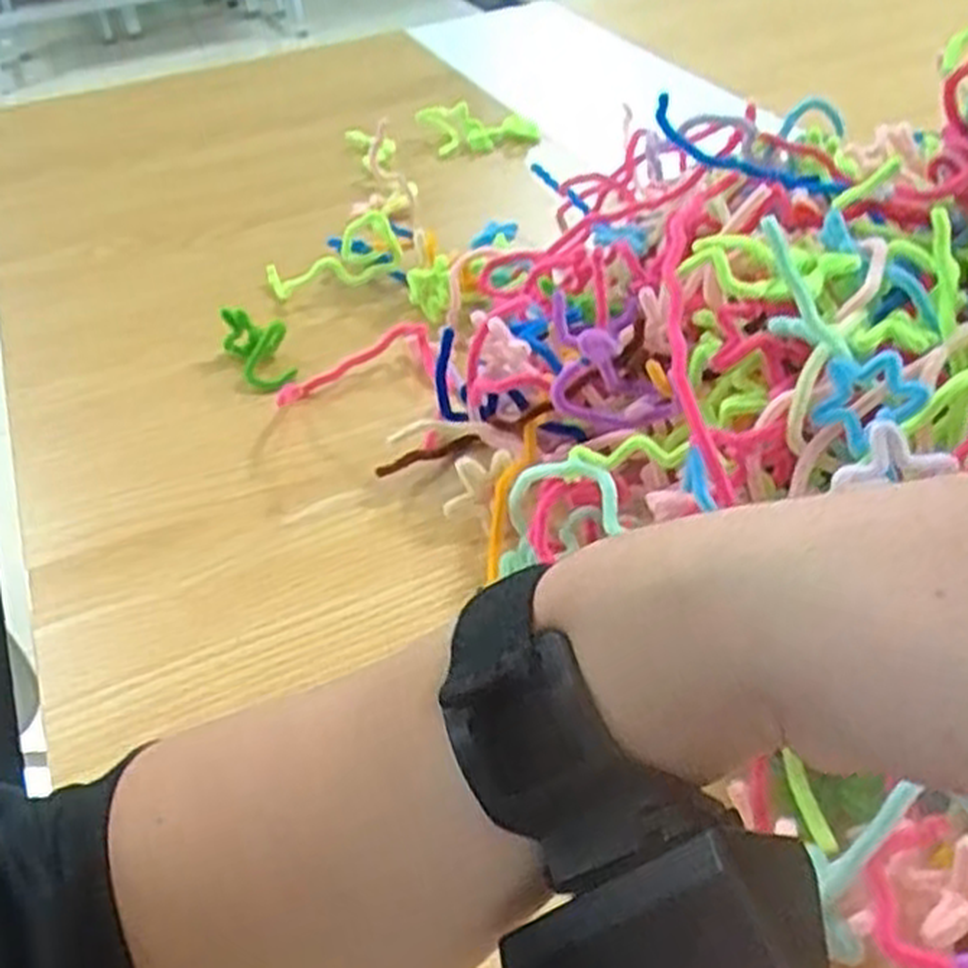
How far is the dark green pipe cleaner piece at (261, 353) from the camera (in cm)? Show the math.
Edge pixels: (221, 309), (294, 379)
Actual span ≈ 6.7 cm
Apparent span = √((294 − 221)² + (379 − 309)²) = 101 px
Focal length ≈ 960 px
Distance from the camera = focal length × actual span ÷ apparent span = 960 × 6.7 ÷ 101 = 63.7 cm
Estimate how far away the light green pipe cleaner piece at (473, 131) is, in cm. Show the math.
Edge pixels: (415, 115), (540, 139)
Actual span ≈ 11.5 cm
Apparent span = √((540 − 415)² + (139 − 115)²) = 127 px
Distance from the camera = focal length × actual span ÷ apparent span = 960 × 11.5 ÷ 127 = 86.9 cm
